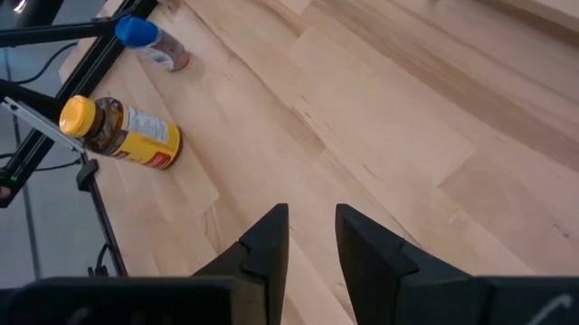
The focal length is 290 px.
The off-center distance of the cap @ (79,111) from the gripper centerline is 24.3 cm to the left.
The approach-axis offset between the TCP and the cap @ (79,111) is 22.8 cm.
